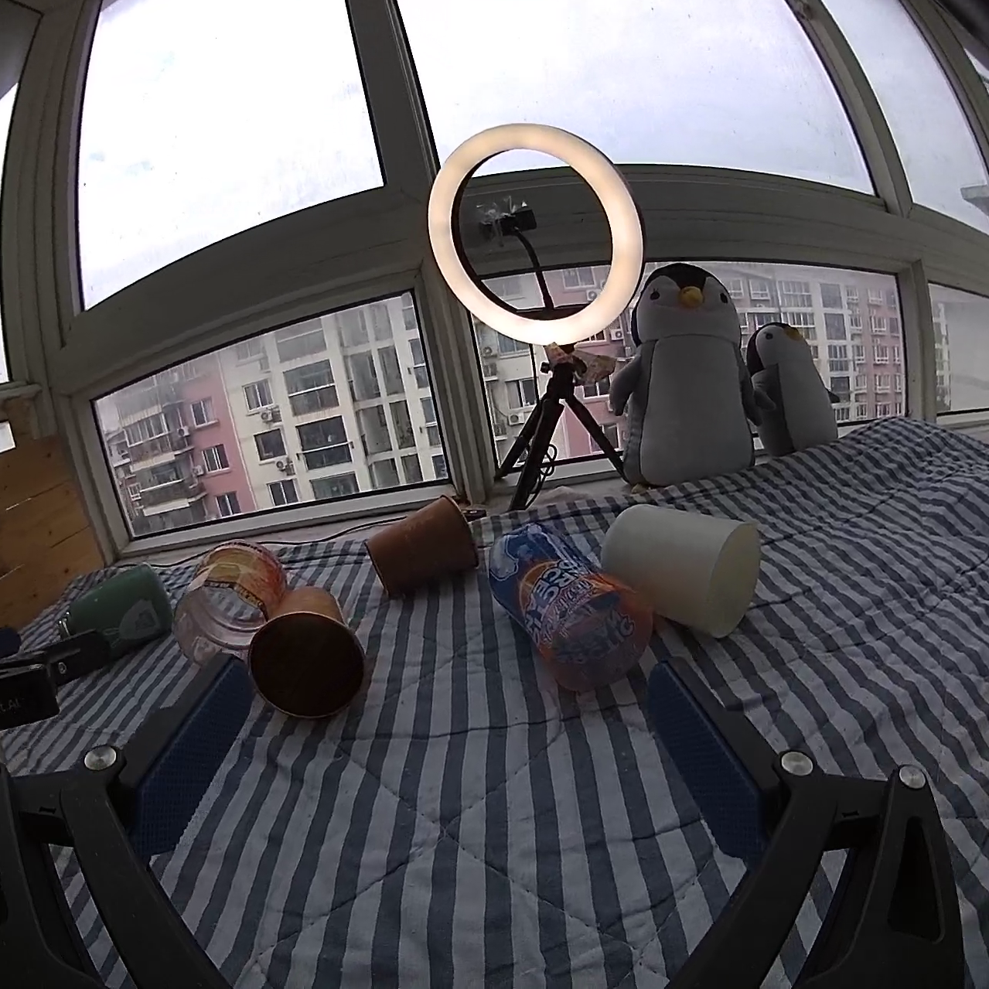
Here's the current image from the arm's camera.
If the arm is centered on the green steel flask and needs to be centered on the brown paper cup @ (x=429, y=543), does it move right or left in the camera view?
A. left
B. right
B
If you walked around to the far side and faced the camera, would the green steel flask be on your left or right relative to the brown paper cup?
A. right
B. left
A
